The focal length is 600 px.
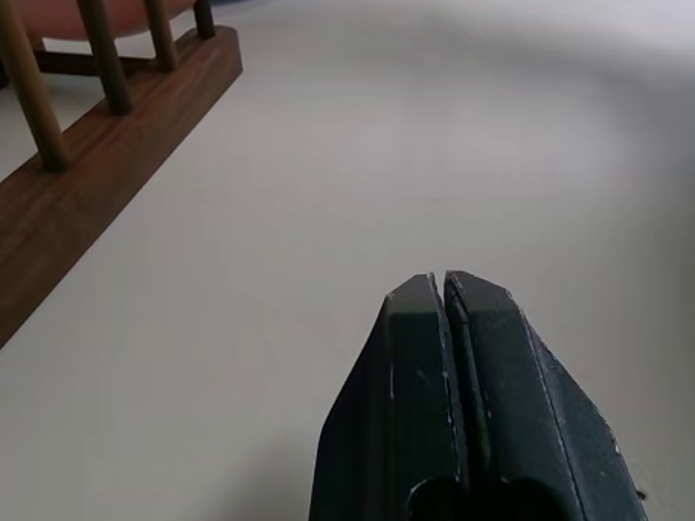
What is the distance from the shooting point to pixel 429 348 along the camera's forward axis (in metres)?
0.073

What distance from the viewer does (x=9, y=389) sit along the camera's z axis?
0.501 feet

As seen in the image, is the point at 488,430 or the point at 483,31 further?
the point at 483,31

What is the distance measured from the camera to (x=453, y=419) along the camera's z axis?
6.5cm

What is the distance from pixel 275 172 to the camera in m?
0.224

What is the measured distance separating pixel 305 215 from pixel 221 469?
94 millimetres

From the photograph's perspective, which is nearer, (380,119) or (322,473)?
(322,473)

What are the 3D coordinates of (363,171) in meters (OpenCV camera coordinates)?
(0.006, -0.033, 0.222)

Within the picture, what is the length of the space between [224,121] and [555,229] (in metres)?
0.145

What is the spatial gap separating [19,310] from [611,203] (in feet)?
0.612

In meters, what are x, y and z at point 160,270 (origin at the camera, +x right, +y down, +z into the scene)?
(-0.056, 0.003, 0.185)

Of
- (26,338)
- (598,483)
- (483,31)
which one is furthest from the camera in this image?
(483,31)

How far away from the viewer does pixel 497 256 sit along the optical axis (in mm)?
182

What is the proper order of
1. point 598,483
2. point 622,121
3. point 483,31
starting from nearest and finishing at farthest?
point 598,483
point 622,121
point 483,31

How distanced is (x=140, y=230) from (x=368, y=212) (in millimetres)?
75

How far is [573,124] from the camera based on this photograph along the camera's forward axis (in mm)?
244

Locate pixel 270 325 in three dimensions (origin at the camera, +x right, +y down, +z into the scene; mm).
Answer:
(-21, 18, 165)

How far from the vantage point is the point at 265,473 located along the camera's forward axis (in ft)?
0.428

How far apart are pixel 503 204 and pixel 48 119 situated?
0.483 ft

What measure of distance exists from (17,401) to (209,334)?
0.155ft

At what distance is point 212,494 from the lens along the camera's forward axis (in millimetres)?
127

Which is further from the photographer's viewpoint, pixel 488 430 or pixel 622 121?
pixel 622 121

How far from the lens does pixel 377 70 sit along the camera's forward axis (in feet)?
0.947
